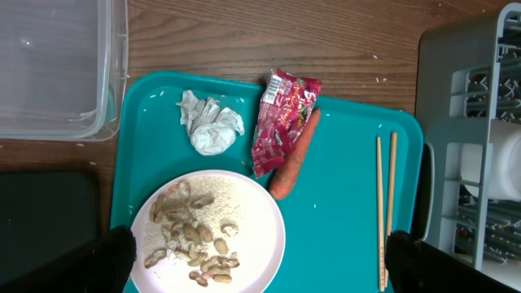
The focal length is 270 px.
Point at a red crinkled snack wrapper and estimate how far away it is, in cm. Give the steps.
Position in the image: (290, 96)
Edge pixels: (256, 177), (298, 77)
Span in the image = sqrt((298 - 256)**2 + (177 - 77)**2) = 108 px
True span ~ 12.8 cm
Distance from the camera = focal length * true span / span in the image = 270 * 12.8 / 108 = 32.0 cm
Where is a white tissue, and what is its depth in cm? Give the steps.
Position in the image: (212, 124)
Edge pixels: (181, 110), (233, 142)
Span in the image = sqrt((233 - 181)**2 + (142 - 110)**2) = 61 px
True span ~ 7.1 cm
Distance from the camera = focal length * true span / span in the image = 270 * 7.1 / 61 = 31.4 cm
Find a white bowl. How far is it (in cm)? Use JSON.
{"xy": [254, 273], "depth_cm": 34.6}
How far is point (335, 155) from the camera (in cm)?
37.4
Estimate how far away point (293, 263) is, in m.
0.367
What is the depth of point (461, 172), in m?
0.355
